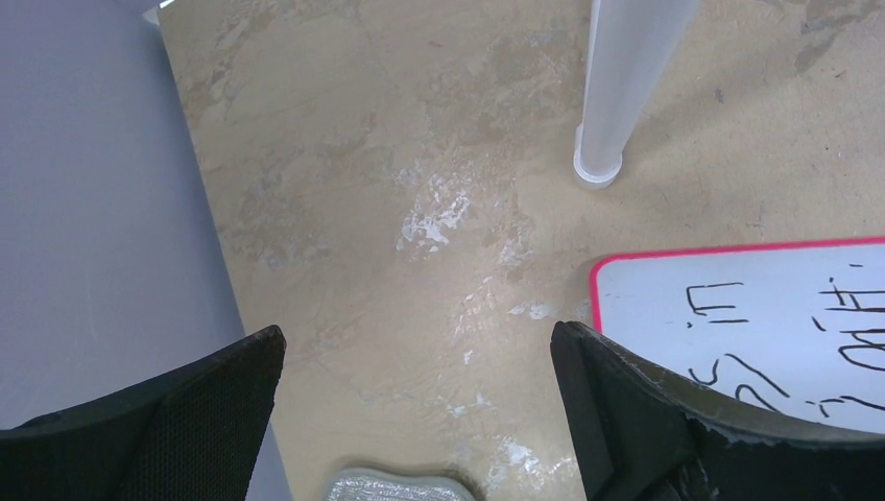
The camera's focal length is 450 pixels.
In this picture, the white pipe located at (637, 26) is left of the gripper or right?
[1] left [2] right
[2] right
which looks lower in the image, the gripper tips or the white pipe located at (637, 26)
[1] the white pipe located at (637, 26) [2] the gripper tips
[2] the gripper tips
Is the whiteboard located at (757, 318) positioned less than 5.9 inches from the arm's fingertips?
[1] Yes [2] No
[2] No
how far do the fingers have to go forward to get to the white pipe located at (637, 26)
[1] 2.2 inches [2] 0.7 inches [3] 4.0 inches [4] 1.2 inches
[1] 2.2 inches
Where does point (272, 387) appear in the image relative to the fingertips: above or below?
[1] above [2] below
[2] below
